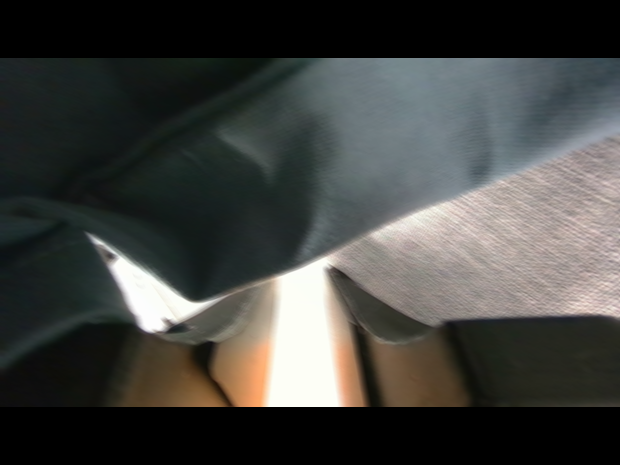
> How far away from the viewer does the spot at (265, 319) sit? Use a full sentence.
Looking through the camera, the spot at (265, 319) is about 9.7 centimeters away.
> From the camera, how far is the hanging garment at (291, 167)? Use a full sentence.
The estimated depth of the hanging garment at (291, 167) from the camera is 7.6 centimeters.
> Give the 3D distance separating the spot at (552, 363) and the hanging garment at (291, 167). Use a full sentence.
In the real scene, the spot at (552, 363) and the hanging garment at (291, 167) are separated by 6.1 centimeters, point to point.
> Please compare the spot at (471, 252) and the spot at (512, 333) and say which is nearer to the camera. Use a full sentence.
In the depth comparison of the spot at (471, 252) and the spot at (512, 333), the closer one is the spot at (512, 333).
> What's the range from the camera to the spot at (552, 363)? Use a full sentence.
The camera sees the spot at (552, 363) at a depth of 3.1 centimeters.
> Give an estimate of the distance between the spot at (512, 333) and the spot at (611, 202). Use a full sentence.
Between the spot at (512, 333) and the spot at (611, 202), the distance is 6.2 centimeters.
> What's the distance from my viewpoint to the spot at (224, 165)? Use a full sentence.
The distance between the camera and the spot at (224, 165) comes out to 7.6 centimeters.
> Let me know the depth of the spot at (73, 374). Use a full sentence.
The spot at (73, 374) appears at a camera distance of 3.1 centimeters.
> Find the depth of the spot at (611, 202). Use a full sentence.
The photo places the spot at (611, 202) at a depth of 6.9 centimeters.
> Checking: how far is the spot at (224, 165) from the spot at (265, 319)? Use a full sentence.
Between the spot at (224, 165) and the spot at (265, 319), the distance is 4.9 centimeters.
